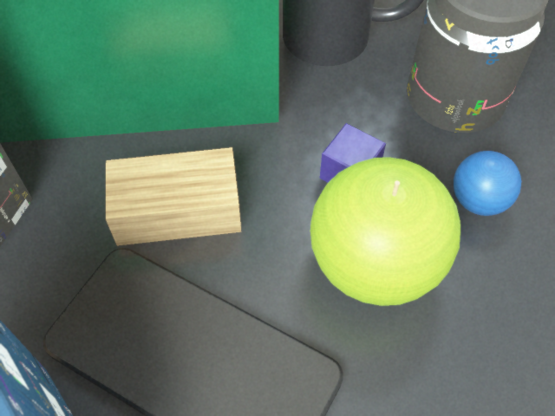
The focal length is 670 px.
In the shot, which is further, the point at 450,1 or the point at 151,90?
the point at 151,90

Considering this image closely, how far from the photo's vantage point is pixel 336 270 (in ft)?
1.152

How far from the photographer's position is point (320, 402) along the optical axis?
13.84 inches

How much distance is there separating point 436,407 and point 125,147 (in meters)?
0.256

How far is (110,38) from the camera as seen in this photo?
38.3 centimetres

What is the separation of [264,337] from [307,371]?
30 millimetres

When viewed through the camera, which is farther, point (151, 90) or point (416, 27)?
point (416, 27)

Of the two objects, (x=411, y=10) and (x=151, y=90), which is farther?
(x=411, y=10)

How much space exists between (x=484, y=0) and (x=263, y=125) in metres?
0.163

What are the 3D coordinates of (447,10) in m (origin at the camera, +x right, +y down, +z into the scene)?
(0.098, -0.113, 0.383)

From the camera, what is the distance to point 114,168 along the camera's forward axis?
1.317ft

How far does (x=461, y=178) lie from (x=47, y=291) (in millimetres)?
256

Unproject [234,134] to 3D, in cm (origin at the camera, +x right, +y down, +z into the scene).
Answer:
(-2.9, -5.0, 45.5)

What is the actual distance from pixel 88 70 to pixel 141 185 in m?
0.078

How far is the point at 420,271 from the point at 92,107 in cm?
23.3

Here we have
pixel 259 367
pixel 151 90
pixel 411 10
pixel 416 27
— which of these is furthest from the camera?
pixel 416 27

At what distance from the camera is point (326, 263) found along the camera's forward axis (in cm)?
35.5

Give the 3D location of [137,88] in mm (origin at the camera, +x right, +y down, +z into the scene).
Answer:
(-88, -75, 420)

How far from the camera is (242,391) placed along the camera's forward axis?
0.355 m

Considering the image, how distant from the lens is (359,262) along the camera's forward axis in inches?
13.33

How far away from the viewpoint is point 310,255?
407 millimetres

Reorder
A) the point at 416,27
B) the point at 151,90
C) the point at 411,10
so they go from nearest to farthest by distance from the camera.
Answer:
1. the point at 151,90
2. the point at 411,10
3. the point at 416,27

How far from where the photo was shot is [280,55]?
0.494m
